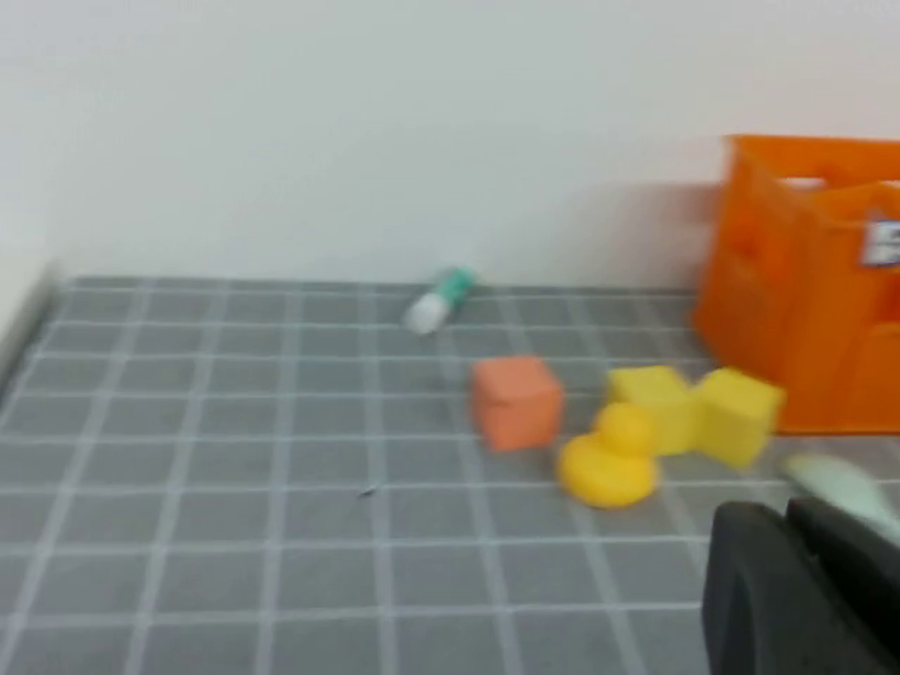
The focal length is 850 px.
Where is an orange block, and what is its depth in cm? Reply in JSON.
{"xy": [516, 394], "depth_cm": 44.0}
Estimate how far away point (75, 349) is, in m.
0.52
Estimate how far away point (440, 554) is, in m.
0.39
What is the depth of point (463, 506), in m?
0.42
